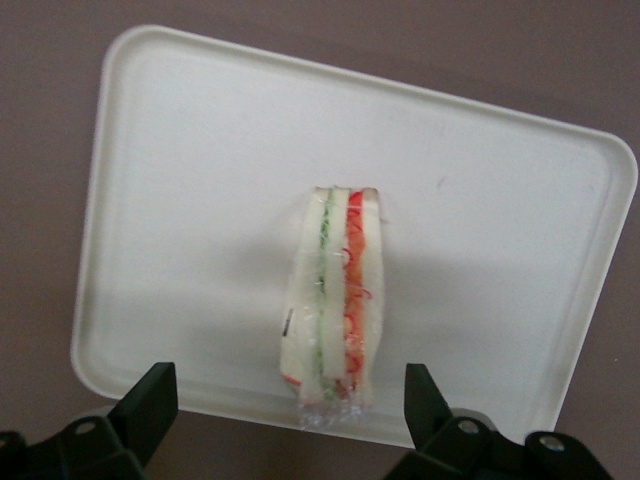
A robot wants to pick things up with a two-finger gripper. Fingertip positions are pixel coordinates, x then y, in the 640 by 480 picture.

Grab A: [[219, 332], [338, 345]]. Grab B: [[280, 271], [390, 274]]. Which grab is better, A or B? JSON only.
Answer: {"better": "B", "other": "finger_hits_object"}

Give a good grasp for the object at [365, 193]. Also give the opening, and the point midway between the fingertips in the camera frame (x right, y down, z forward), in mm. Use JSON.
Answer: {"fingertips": [[272, 289], [393, 299]], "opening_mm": 83, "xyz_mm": [7, 34, 264]}

